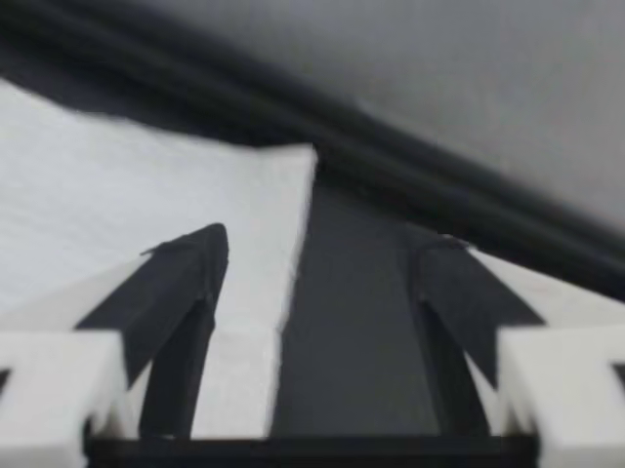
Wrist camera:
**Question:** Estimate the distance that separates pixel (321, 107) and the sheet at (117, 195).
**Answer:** It's about 10.5 centimetres.

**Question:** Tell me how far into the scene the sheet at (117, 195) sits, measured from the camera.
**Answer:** It's 27.0 centimetres away.

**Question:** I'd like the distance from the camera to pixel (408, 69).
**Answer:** The camera is 29.0 centimetres from pixel (408, 69).

